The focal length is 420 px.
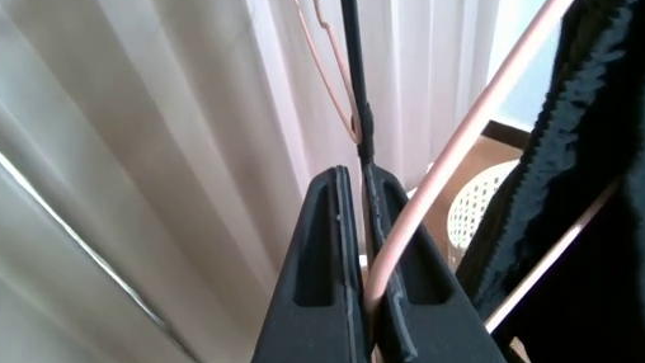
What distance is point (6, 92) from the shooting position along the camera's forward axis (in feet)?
1.62

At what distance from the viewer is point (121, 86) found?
586 mm

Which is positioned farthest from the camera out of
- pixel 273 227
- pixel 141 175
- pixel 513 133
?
pixel 513 133

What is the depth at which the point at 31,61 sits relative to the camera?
0.50 m

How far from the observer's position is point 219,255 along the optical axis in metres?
0.84

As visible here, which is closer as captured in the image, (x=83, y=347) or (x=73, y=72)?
(x=73, y=72)

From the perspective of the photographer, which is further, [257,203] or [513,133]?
[513,133]

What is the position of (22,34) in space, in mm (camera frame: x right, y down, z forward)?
(-350, -171, 487)

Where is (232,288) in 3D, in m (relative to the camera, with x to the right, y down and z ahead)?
(-0.201, 0.241, 0.922)

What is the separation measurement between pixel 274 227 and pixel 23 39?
0.57 metres

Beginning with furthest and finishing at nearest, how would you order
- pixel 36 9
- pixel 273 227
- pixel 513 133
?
pixel 513 133 > pixel 273 227 > pixel 36 9

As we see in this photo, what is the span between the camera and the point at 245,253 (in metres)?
0.90

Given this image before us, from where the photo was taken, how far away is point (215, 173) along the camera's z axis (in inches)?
29.64

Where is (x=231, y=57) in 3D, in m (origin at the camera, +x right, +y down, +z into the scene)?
(-0.146, -0.200, 0.676)

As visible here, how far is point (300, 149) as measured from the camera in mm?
863

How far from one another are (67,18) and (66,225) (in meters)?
0.29

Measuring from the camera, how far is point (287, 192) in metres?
0.90

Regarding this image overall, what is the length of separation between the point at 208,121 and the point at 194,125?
26mm

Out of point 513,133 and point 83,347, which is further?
point 513,133

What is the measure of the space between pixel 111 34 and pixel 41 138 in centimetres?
16.4

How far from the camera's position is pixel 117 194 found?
64.5 cm

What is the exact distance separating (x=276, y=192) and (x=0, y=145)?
0.48 meters

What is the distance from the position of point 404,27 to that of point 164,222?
62.3 centimetres
